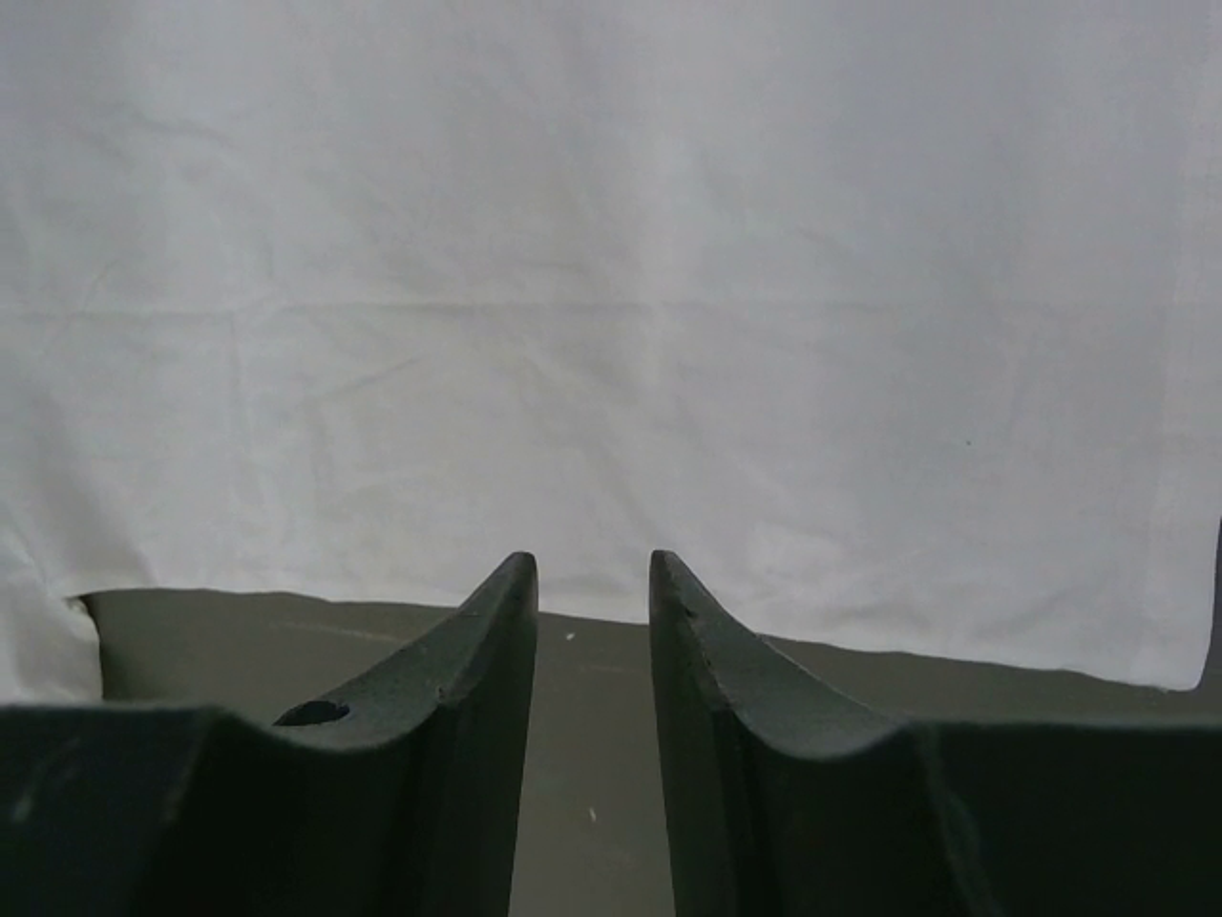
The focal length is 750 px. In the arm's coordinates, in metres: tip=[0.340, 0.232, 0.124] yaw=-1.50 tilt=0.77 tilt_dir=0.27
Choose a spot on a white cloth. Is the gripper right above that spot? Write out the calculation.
White cloth: pixel (821, 297)
Going straight down, the gripper lands at: (654, 486)
Error right in the image: about 0.052 m
Error up in the image: about 0.063 m
Image right, in the arm's axes = (cos(yaw), sin(yaw)) = (cos(-1.50), sin(-1.50)) = (0.071, -0.997)
Image up, in the arm's axes = (-sin(yaw), cos(yaw)) = (0.997, 0.071)
Move = error right * image right + error up * image up = 0.052 * (0.071, -0.997) + 0.063 * (0.997, 0.071) = (0.067, -0.047) m
Goal = tip + move = (0.340, 0.232) + (0.067, -0.047) = (0.407, 0.185) m
Length of the move = sqrt(0.067^2 + (-0.047)^2) = 0.082 m
Lined up (within 0.02 m)? 0.082 >= 0.02, so no
